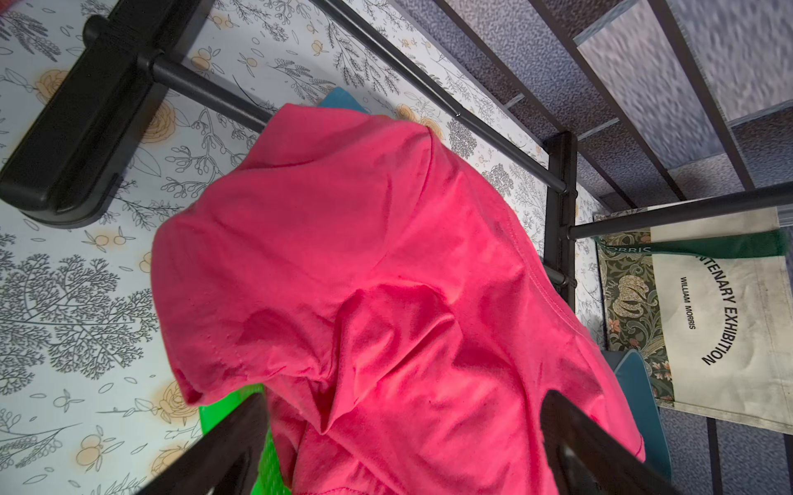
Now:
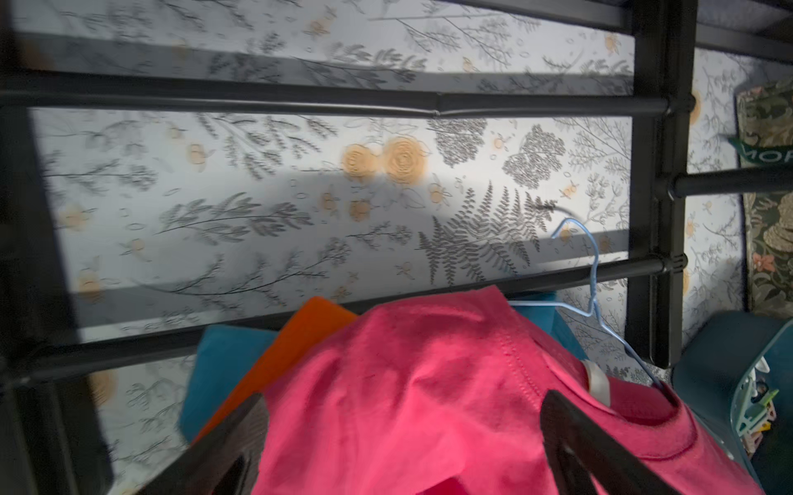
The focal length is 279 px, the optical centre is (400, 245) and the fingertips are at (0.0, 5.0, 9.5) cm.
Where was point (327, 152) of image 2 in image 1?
[390, 99]
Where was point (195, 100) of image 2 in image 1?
[339, 12]
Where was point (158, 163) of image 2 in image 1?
[292, 33]
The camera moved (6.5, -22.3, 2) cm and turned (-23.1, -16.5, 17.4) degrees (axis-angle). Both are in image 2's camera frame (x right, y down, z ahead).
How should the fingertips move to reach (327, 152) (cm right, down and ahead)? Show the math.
In image 1: (390, 99)
Lens distortion: small
With the camera's turn undone = (390, 99) rotated by (23.1, 16.5, -17.4) degrees = (400, -96)
Disparity in y = -96 − 152 = -248 px
Pixels from centre = -96 − 245 = -341 px
Depth = (focal length × move down − pixels from centre × move ahead) / disparity = (279 × (-22.3) − (-341) × 2) / (-248) = (-6221.7 − (-682)) / (-248) = -5539.7 / (-248) = 22.3 cm
Right of the camera ≈ -5.8 cm
Down from the camera ≈ -7.0 cm
Offset = (right, down, depth) − fingertips = (-5.8, -7.0, 22.3) − (0.0, 5.0, 9.5) = (-5.8, -12.0, 12.8) cm
Between the fingers? no
